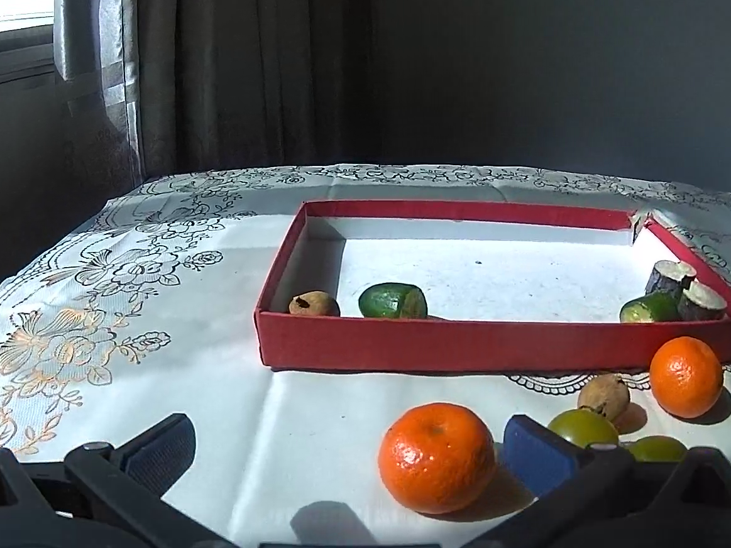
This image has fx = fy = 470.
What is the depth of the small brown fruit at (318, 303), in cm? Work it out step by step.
True span: about 2.6 cm
Opposite edges: (290, 303), (336, 303)
Span in pixels = 336 - 290 = 46 px
Distance from the camera = focal length * true span / span in pixels = 470 * 2.6 / 46 = 26.6 cm
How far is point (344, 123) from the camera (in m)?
1.20
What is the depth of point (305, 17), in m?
0.89
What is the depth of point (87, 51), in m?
0.59
